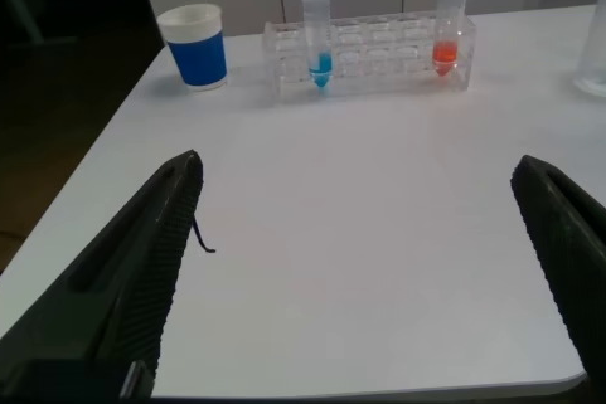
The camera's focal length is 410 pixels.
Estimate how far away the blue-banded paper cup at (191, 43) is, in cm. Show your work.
Real span ≈ 10.9 cm
Endpoints: (187, 5), (197, 90)
Apparent span = √((197 − 187)² + (90 − 5)²) = 86 px
Distance from the camera = focal length × real span / apparent span = 410 × 10.9 / 86 = 52.0 cm
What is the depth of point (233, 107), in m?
0.50
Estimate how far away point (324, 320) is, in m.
0.27
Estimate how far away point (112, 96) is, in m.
2.32
